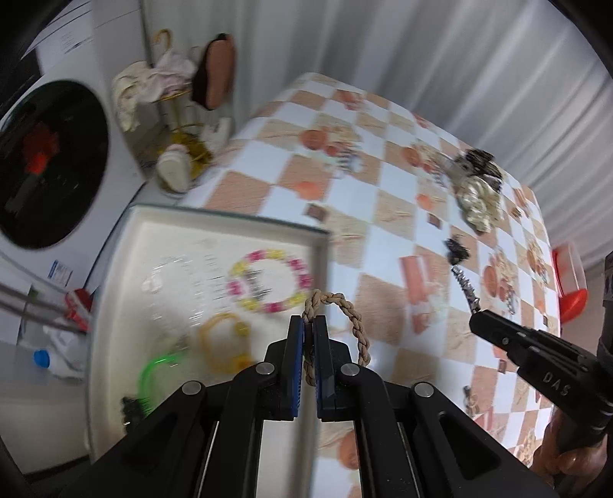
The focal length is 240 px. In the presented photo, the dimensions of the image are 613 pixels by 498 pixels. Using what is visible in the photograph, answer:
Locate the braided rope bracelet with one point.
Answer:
[345,318]

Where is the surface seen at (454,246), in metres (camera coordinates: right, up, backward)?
(0.203, 0.021, -0.286)

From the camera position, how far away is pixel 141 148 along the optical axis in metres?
0.90

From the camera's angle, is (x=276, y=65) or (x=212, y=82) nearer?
(x=212, y=82)

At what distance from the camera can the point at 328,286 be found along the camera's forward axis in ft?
0.68

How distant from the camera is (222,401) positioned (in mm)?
66

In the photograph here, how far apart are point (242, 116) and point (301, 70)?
30.9 cm

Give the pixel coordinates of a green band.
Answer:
(157, 368)

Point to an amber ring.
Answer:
(226, 341)

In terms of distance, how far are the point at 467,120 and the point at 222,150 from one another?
2.366 ft

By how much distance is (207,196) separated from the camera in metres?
0.25

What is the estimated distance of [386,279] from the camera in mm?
256

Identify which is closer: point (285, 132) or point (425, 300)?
point (425, 300)

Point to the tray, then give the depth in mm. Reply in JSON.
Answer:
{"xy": [130, 230], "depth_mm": 197}

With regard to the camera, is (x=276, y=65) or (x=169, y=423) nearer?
(x=169, y=423)

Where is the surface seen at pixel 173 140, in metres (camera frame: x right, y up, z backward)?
(-0.664, 0.595, -0.909)

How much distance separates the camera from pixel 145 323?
0.595 ft

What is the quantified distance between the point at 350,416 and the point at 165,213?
0.770 ft

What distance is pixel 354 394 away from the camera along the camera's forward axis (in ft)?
0.23

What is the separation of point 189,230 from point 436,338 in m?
0.30

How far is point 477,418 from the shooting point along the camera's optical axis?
0.20 metres
